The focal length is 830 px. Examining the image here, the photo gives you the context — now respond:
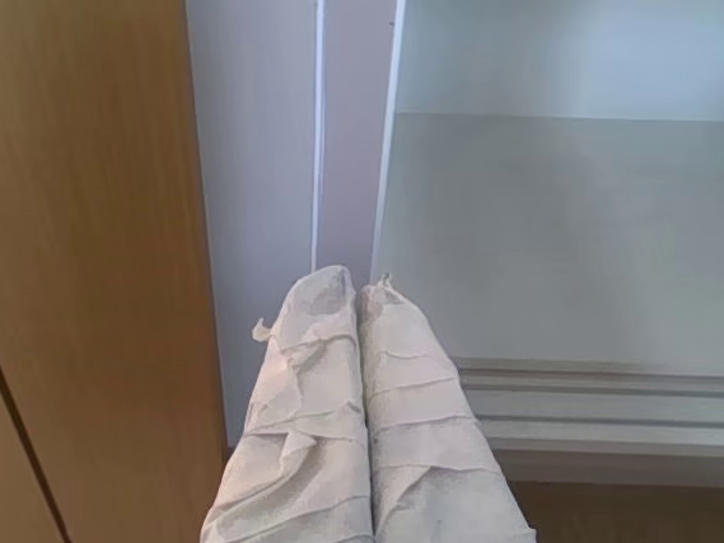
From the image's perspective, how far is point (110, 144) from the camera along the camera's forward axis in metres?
0.45

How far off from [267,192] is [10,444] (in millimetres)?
288

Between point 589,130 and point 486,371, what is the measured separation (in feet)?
1.68

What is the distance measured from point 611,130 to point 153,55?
100.5cm

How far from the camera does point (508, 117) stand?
1.30m

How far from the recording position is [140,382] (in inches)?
23.22

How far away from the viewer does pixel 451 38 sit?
1219mm

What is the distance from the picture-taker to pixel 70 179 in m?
0.46

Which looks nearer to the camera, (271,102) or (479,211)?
(271,102)

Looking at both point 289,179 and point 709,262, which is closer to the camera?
point 289,179

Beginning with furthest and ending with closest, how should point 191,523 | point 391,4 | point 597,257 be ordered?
point 597,257, point 191,523, point 391,4

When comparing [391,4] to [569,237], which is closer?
[391,4]

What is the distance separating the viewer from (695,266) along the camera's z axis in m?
1.10

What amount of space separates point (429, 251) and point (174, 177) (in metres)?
0.64

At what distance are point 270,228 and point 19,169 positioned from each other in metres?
0.23

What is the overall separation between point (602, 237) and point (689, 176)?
0.662 ft

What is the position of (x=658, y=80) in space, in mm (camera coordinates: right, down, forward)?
(424, -273, 1284)

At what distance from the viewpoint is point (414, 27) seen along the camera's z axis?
3.926 feet

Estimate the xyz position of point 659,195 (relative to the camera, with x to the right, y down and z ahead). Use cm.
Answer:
(40.0, -10.1, 119.3)

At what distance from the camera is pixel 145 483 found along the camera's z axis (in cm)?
68.7

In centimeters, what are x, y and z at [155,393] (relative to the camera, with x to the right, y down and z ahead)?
(-15.3, 9.1, 60.1)

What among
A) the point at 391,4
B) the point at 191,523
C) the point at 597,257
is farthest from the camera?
the point at 597,257

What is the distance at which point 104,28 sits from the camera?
0.40m
